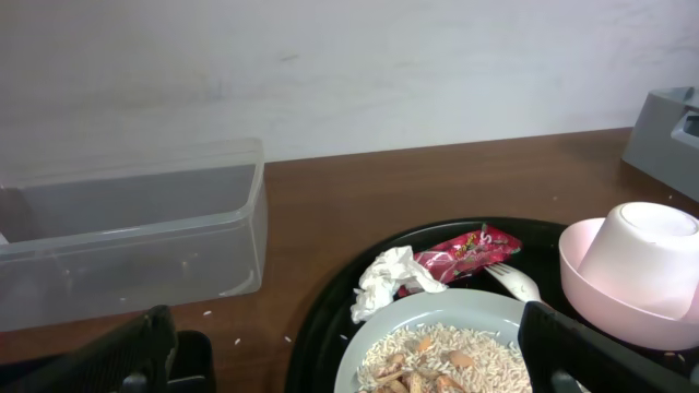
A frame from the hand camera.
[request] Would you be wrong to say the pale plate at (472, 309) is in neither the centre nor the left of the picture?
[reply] no
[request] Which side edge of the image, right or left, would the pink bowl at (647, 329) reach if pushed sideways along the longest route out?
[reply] left
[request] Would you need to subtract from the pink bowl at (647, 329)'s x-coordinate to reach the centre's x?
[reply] yes
